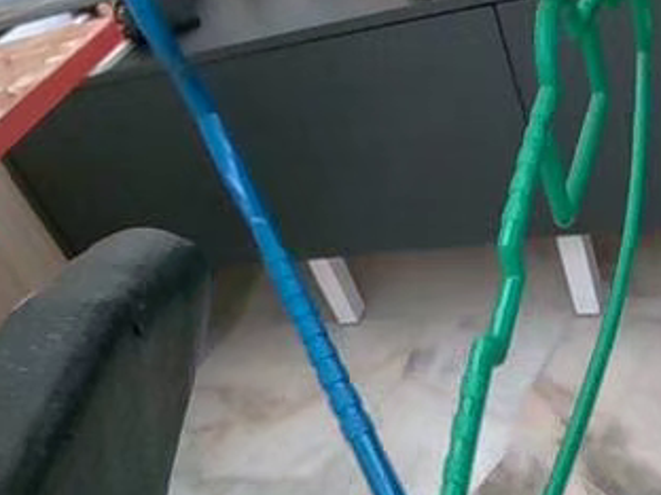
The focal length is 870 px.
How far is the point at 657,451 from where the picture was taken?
3.250 ft

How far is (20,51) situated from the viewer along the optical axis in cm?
74.4

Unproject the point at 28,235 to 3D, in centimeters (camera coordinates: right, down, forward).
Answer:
(-44.1, -1.8, 131.8)

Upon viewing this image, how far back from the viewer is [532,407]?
1.12 meters

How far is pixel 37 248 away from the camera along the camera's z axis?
132.8cm

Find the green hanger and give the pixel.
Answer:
(554,259)

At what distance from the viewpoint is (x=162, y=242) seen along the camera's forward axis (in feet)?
0.32

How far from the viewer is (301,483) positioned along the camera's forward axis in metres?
1.17

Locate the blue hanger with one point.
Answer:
(276, 261)

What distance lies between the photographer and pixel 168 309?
8.9 centimetres

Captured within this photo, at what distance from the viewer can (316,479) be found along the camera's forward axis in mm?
1166

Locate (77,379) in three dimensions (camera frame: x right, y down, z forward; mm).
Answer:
(-19, 10, 69)
